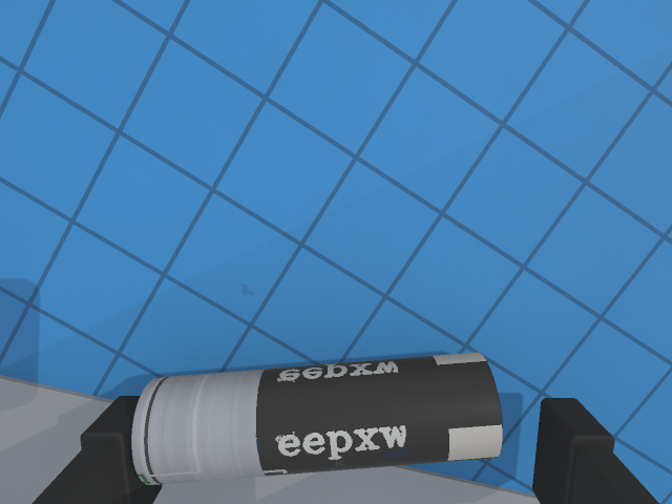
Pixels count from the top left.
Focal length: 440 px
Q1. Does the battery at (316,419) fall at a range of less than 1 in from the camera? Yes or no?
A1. No

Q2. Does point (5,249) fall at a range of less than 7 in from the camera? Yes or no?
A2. Yes

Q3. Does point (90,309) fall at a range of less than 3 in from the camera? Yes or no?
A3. No

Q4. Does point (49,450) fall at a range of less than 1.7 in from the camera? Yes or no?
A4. No

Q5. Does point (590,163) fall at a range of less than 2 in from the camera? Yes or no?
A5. No

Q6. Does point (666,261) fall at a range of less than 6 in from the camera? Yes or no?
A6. Yes

